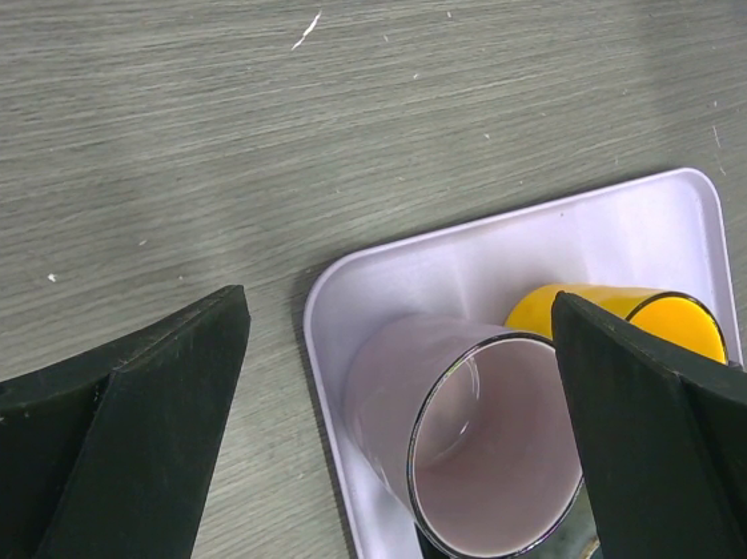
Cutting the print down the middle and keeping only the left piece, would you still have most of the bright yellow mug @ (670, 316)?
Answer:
No.
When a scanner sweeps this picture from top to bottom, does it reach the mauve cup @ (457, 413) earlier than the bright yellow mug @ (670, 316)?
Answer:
No.
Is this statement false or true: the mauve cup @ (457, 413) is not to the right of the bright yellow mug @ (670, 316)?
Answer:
True.
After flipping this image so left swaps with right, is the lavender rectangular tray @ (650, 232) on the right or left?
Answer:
Left.
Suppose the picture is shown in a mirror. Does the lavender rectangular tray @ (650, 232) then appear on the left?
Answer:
Yes.
